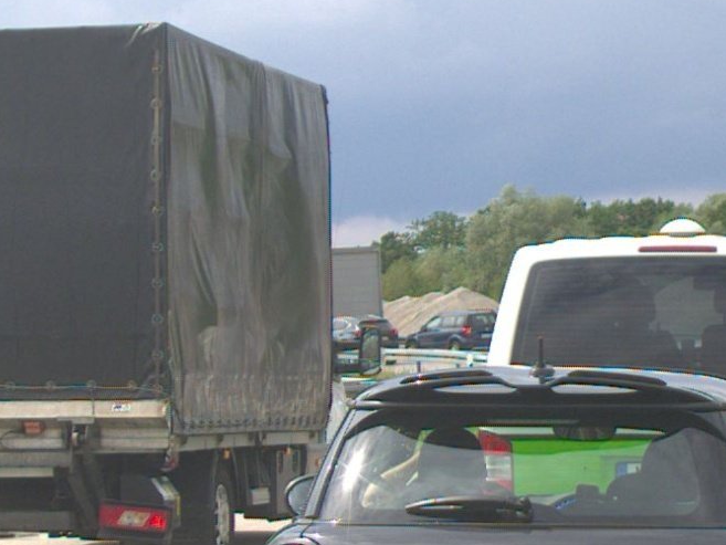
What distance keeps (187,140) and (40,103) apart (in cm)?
87

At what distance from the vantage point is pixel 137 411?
20.9m

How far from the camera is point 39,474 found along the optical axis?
69.2 ft

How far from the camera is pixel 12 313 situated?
21.0 metres

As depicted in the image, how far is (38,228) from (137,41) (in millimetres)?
1167

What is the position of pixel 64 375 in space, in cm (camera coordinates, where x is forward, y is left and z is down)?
(2096, 166, 57)

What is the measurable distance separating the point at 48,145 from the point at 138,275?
906 millimetres

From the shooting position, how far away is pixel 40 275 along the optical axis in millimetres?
21062

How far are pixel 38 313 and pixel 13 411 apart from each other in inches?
22.2

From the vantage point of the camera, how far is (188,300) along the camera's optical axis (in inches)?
827

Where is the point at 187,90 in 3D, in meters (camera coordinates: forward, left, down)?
(21.05, 0.98, -1.00)

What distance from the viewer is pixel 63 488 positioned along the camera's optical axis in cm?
2240

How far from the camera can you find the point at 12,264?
21096 millimetres

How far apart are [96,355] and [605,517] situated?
9.20 m

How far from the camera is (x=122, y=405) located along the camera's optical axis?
21.1m

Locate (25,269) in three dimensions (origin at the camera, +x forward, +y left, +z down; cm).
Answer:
(2106, 188, -2)

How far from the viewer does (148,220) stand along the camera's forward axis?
825 inches
